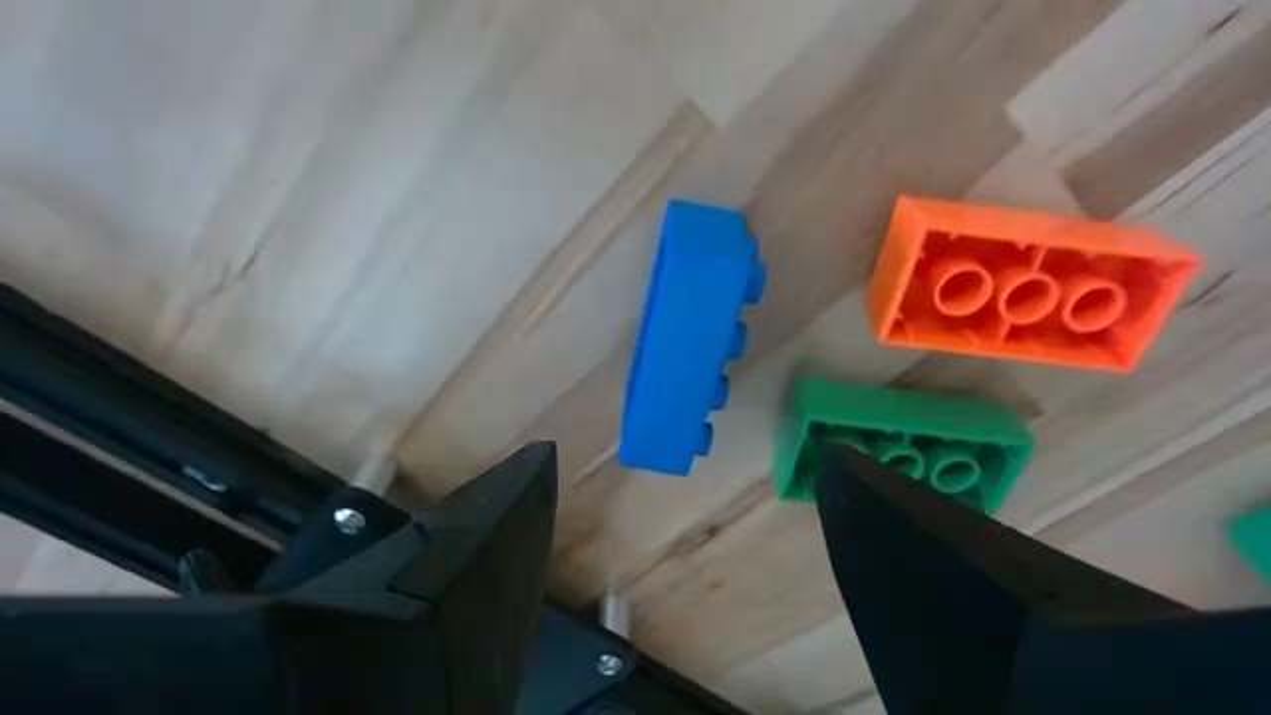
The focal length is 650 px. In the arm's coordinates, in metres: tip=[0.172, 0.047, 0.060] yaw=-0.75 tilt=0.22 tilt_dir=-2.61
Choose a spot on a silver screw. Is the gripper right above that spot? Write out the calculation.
Silver screw: pixel (352, 521)
Where the gripper would land: (696, 309)
Gap right in the picture ≈ -0.104 m
Gap up in the picture ≈ -0.072 m
Picture right, in the arm's axes = (cos(yaw), sin(yaw)) = (cos(-0.75), sin(-0.75)) = (0.732, -0.682)
Picture up, in the arm's axes = (-sin(yaw), cos(yaw)) = (0.682, 0.732)
Move = gap right × picture right + gap up × picture up = -0.104 × (0.732, -0.682) + (-0.072) × (0.682, 0.732) = (-0.125, 0.018) m
New position = tip + move = (0.172, 0.047) + (-0.125, 0.018) = (0.047, 0.065) m
Distance to move = √((-0.125)² + 0.018²) = 0.126 m
Lined up (within 0.02 m)? 0.126 ≥ 0.02, so no
